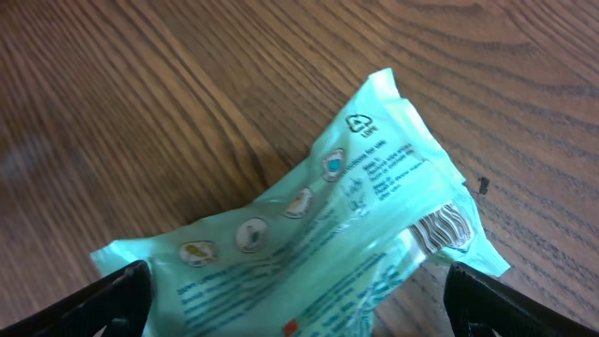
Report the depth value at point 191,51. [cm] Digits only. Answer: 15.3
distance from camera to point 500,287? [cm] Digits only. Answer: 7.3
Give me the depth of point 426,299. [cm] Digits only. Answer: 11.5
Find the depth of point 228,139. [cm] Digits only. Answer: 13.9
